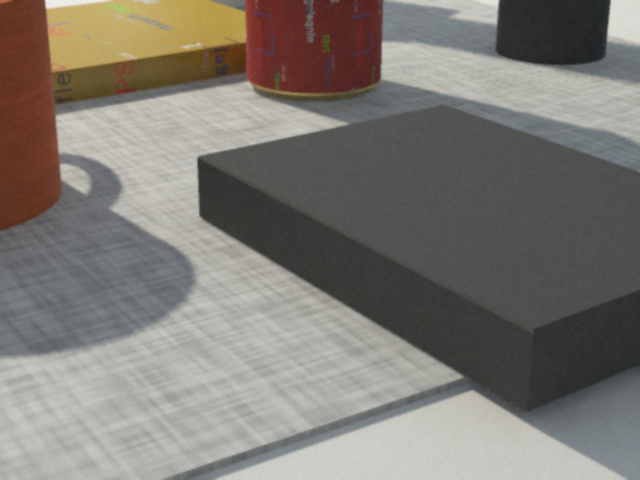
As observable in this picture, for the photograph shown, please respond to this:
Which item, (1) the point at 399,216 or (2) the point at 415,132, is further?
(2) the point at 415,132

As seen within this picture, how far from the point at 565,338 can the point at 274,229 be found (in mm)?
113

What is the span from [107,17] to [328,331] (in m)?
0.37

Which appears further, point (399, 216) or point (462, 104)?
point (462, 104)

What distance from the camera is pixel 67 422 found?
0.920ft

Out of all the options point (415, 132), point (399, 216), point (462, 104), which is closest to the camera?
point (399, 216)

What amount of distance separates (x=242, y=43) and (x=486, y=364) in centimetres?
33.2

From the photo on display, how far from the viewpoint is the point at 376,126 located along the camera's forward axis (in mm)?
428

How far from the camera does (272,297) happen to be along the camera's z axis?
346mm

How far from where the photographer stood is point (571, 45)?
60.6cm

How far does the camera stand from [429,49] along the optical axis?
0.64 m

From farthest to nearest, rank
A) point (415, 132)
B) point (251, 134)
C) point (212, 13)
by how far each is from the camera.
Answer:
point (212, 13) → point (251, 134) → point (415, 132)

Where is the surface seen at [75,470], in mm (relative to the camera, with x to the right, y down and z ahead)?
(-55, 52, 262)

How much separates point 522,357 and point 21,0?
207 mm

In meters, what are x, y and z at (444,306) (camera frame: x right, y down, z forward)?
(0.033, 0.017, 0.302)

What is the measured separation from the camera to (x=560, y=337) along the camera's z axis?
0.927 ft

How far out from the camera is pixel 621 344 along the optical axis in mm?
299

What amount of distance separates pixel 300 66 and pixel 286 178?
0.555 feet

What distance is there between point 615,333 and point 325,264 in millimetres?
90

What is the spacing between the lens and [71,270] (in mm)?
363

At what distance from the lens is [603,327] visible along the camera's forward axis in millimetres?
292

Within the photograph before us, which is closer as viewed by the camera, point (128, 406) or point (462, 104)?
point (128, 406)

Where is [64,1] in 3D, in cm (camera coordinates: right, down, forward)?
(-17.2, -16.0, 77.6)
